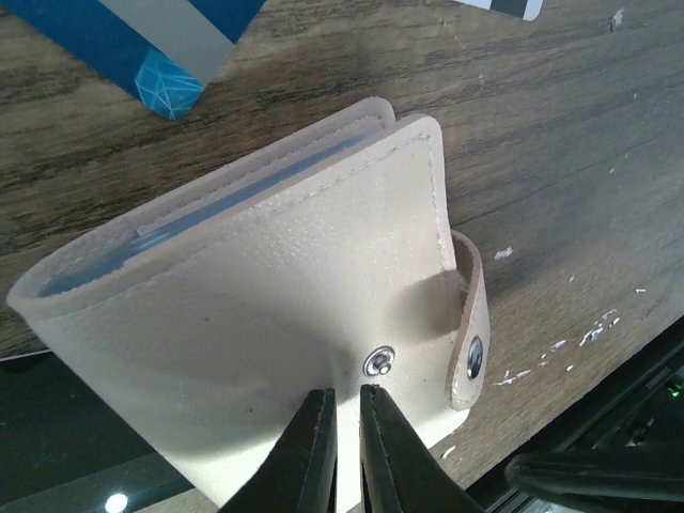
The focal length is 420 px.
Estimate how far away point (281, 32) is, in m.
0.075
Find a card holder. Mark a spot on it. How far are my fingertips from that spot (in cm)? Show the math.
Where the fingertips would meet: pixel (349, 412), depth ≈ 9.5 cm
Card holder: pixel (305, 267), depth ≈ 7.5 cm
Forward = object depth - fingertip depth = 7.5 - 9.5 = -2.0 cm
Right of the fingertips ≈ -0.8 cm
Down from the fingertips ≈ -3.3 cm
Total distance = √(forward² + right² + down²) = √((-2.0)² + (-0.8)² + (-3.3)²) = 3.9 cm
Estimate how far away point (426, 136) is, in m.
0.076
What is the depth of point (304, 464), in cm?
6.0
